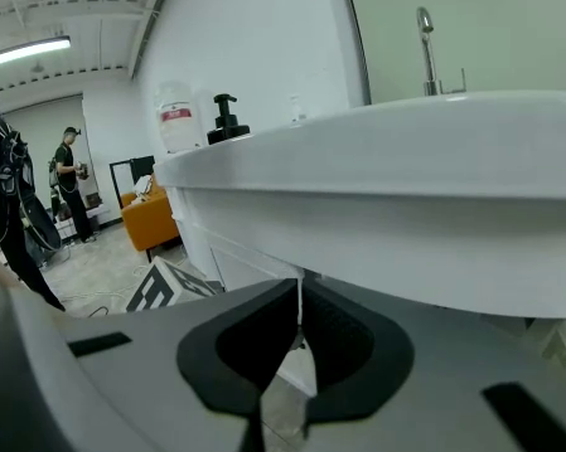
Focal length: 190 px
Give the depth of point (232, 110) relative to the camera. Use a full sentence. -> Seen from the camera, point (232, 110) lies at a depth of 90 centimetres.
Find the distance between point (357, 29) and the camera. Tell me briefly. -> Point (357, 29) is at a depth of 45 centimetres.
Where in the image can you see the orange sofa? -> (150, 219)
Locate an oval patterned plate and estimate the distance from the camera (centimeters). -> I'd need a view that shows the oval patterned plate, and this one doesn't.
